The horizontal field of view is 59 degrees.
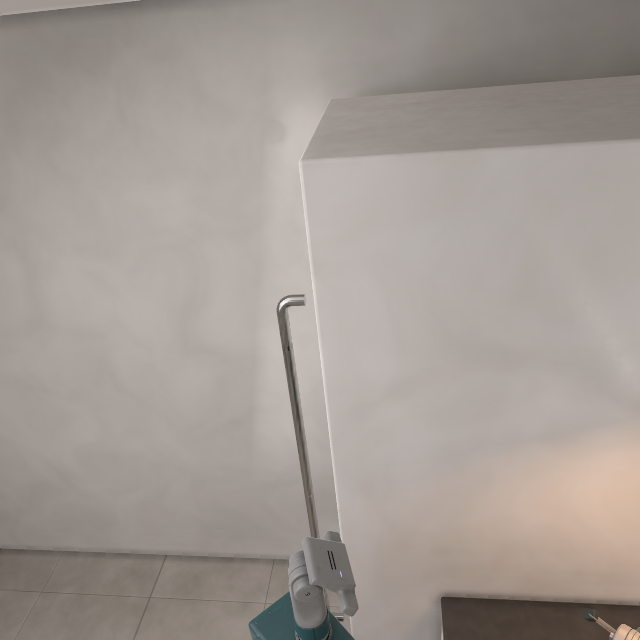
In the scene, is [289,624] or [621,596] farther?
[621,596]

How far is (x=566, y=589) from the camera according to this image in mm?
1714

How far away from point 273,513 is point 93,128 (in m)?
1.923

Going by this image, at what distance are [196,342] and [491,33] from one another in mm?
1521

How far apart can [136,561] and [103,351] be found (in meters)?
1.361

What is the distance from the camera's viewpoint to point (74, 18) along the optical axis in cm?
172.8

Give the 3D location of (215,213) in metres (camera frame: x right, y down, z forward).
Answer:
(-0.371, -0.379, 2.011)

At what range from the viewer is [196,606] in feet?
9.231

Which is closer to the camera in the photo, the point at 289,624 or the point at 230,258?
the point at 289,624

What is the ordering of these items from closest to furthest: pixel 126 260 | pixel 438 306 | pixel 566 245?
pixel 566 245 → pixel 438 306 → pixel 126 260

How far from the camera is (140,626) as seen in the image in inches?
108.31

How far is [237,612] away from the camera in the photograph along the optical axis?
9.076ft

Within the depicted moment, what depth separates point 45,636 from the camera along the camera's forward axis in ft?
9.031

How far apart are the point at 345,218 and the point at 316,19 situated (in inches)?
32.59

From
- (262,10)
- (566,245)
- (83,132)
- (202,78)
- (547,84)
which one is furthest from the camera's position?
(83,132)

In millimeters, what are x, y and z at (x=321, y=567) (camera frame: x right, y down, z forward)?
(3, 482, 1101)

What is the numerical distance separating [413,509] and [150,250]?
130.7 centimetres

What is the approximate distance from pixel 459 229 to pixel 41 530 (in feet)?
9.756

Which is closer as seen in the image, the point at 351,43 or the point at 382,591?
the point at 351,43

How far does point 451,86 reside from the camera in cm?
171.1

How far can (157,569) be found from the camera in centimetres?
301.7

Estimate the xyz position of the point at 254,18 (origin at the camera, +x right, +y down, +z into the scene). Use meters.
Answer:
(-0.194, -0.892, 1.674)

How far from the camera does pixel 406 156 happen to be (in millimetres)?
1095
